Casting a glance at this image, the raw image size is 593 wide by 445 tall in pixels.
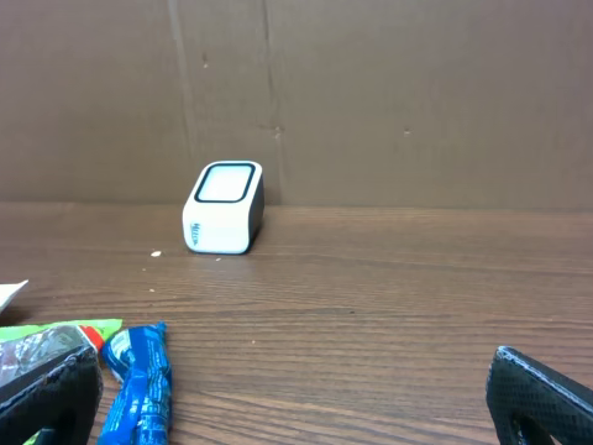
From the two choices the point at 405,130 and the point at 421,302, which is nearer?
the point at 421,302

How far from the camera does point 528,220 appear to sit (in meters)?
0.563

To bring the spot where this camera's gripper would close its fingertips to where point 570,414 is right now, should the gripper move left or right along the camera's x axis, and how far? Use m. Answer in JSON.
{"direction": "right", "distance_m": 0.048}

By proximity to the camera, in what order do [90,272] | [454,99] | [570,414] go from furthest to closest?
1. [454,99]
2. [90,272]
3. [570,414]

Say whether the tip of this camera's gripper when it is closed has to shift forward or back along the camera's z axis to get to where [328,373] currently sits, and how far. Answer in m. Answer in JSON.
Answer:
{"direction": "forward", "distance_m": 0.242}

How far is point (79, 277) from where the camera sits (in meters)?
0.500

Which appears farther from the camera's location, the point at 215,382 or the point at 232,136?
the point at 232,136

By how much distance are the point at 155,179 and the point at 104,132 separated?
0.116 m

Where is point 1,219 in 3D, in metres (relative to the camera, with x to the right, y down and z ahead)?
(-0.521, -0.005, 0.697)

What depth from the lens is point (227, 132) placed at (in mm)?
639

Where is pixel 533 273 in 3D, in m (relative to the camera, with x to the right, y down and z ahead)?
(0.263, 0.057, 0.446)

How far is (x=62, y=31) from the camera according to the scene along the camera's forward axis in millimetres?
625

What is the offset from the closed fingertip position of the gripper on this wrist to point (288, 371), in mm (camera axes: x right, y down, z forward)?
(-5, 92, 246)

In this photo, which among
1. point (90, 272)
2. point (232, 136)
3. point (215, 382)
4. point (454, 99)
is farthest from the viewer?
point (232, 136)

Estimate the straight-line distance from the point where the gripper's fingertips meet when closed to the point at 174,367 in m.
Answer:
0.294

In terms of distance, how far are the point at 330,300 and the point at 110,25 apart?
533 mm

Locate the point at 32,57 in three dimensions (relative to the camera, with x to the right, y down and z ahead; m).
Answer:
(-0.438, -0.274, 0.653)

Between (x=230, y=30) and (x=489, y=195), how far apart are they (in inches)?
17.78

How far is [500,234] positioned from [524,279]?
108 millimetres

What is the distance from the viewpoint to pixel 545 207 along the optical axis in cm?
58.8

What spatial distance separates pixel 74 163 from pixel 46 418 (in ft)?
2.463

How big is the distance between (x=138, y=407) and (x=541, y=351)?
12.73 inches

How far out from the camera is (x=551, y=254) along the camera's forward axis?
0.480m

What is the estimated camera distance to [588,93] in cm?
51.9

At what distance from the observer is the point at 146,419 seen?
0.251 meters

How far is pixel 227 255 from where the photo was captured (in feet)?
1.737
